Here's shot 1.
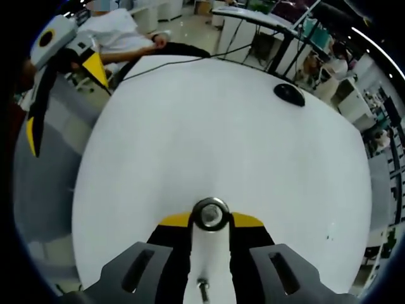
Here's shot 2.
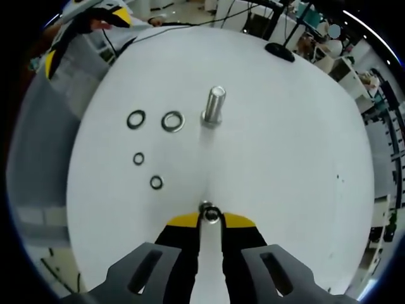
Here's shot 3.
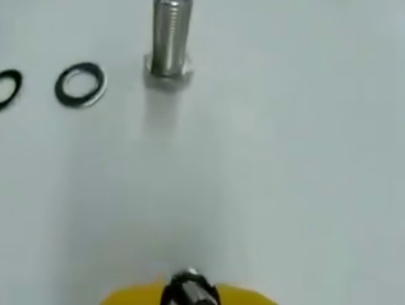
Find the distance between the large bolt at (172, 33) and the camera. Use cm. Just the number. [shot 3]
12.8
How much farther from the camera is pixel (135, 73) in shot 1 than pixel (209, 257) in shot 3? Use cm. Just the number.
14.4
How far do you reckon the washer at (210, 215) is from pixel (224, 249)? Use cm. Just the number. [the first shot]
9.5
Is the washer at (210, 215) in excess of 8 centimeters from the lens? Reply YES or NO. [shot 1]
YES
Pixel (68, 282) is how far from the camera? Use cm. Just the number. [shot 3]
11.8
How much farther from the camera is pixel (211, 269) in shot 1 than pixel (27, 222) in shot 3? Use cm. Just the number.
2.7
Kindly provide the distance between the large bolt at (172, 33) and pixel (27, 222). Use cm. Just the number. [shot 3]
12.8
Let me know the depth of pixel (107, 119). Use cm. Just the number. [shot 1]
22.2
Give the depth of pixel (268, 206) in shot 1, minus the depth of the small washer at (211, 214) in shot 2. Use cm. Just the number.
7.5
